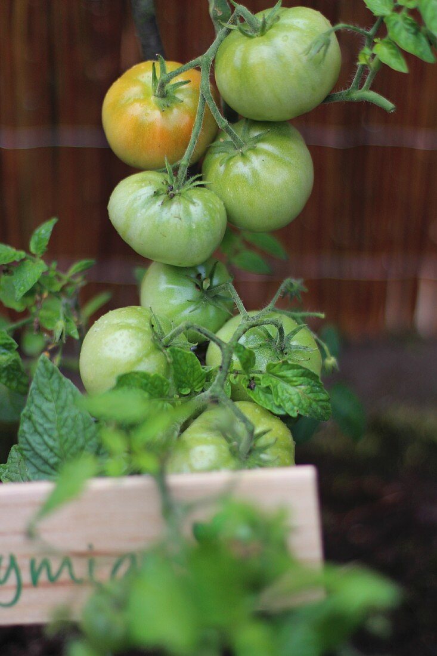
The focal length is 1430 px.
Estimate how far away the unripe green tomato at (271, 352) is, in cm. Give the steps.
Endpoints: (205, 357), (321, 357)
Real size ≈ 6.4 cm
Apparent size = 321 - 205 = 116 px
Distance = focal length × real size / apparent size = 1430 × 6.4 / 116 = 78.9 cm
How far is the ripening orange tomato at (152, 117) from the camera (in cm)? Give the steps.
Endpoints: (102, 127), (217, 127)
Real size ≈ 6.4 cm
Apparent size = 217 - 102 = 115 px
Distance = focal length × real size / apparent size = 1430 × 6.4 / 115 = 79.6 cm
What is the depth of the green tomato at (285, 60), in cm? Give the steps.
Endpoints: (214, 62), (341, 62)
Real size ≈ 6.8 cm
Apparent size = 341 - 214 = 127 px
Distance = focal length × real size / apparent size = 1430 × 6.8 / 127 = 76.6 cm
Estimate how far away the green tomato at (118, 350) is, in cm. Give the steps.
Endpoints: (80, 376), (164, 353)
Real size ≈ 4.7 cm
Apparent size = √((164 - 80)² + (376 - 353)²) = 87 px
Distance = focal length × real size / apparent size = 1430 × 4.7 / 87 = 77.3 cm
